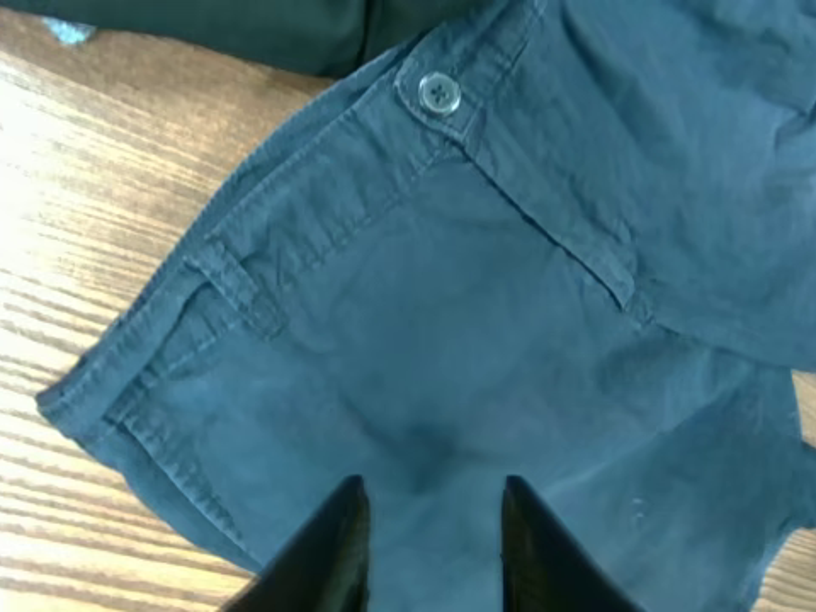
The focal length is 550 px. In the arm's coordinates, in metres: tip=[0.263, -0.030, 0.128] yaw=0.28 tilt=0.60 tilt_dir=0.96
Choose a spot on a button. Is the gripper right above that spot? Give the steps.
Button: at (441, 90)
Where the gripper would land: (271, 363)
Offset right in the picture ≈ 0.068 m
Offset up in the picture ≈ 0.111 m
Picture right, in the arm's axes = (cos(yaw), sin(yaw)) = (cos(0.28), sin(0.28)) = (0.961, 0.276)
Picture up, in the arm's axes = (-sin(yaw), cos(yaw)) = (-0.276, 0.961)
Move = offset right × picture right + offset up × picture up = 0.068 × (0.961, 0.276) + 0.111 × (-0.276, 0.961) = (0.035, 0.125) m
Goal = tip + move = (0.263, -0.030) + (0.035, 0.125) = (0.298, 0.095) m
Length of the move = √(0.035² + 0.125²) = 0.130 m
Lined up (within 0.02 m)? 0.130 ≥ 0.02, so no
